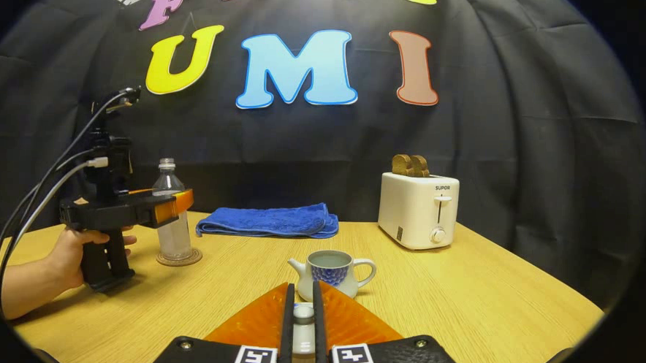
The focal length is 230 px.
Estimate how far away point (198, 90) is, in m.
0.643
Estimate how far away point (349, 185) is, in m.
0.660
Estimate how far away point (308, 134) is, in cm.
64.3
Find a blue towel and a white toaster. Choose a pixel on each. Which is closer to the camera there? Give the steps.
Blue towel: pixel (308, 220), depth ≈ 57.6 cm
White toaster: pixel (418, 208), depth ≈ 41.3 cm
Compare the depths: 41.3 < 57.6
Answer: white toaster
